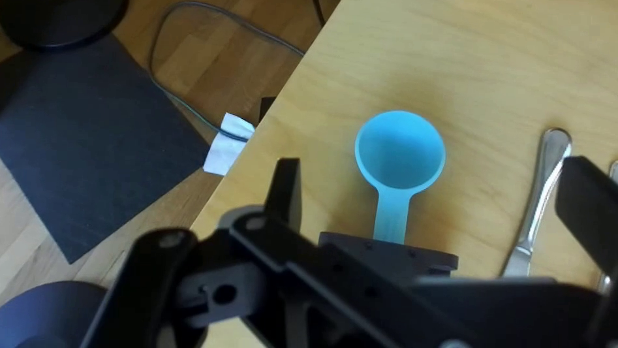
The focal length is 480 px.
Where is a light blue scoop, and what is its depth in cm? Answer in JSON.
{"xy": [401, 149], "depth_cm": 38.3}
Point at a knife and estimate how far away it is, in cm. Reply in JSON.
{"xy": [555, 147], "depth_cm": 41.2}
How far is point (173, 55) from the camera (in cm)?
131.4
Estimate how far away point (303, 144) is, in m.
0.406
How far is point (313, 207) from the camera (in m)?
0.382
